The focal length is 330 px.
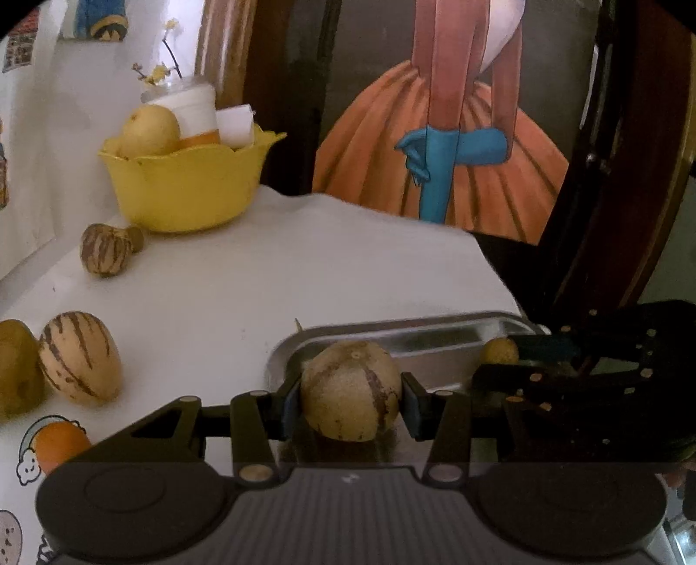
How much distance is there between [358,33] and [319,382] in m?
0.641

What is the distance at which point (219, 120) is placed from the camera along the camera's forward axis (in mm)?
303

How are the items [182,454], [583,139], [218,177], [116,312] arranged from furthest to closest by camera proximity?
1. [583,139]
2. [218,177]
3. [116,312]
4. [182,454]

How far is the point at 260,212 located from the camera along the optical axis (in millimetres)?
378

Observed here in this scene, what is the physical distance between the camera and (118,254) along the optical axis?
8.73 inches

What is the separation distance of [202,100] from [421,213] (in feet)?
1.777

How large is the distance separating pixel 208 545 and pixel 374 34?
0.701m

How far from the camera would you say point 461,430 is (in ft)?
0.256

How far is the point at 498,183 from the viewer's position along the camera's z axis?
650mm

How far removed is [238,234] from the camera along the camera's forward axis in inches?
12.71

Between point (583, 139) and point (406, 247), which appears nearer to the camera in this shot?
point (406, 247)

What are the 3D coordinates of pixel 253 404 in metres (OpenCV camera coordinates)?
(-0.031, 0.033, 0.095)

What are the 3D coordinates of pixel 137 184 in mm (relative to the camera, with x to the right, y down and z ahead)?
(-195, -108, 234)

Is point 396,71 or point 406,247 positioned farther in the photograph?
point 396,71

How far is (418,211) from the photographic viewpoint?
0.692 meters

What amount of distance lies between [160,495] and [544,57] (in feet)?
2.789

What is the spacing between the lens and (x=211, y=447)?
0.451 feet

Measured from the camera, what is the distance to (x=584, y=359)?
0.171 meters

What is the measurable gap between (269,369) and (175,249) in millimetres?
187

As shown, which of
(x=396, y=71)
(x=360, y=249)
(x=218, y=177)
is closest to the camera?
(x=218, y=177)

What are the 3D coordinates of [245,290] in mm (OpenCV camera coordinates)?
(-83, -9, 249)

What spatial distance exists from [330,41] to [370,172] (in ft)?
0.971

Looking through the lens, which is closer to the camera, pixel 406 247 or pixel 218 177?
pixel 218 177
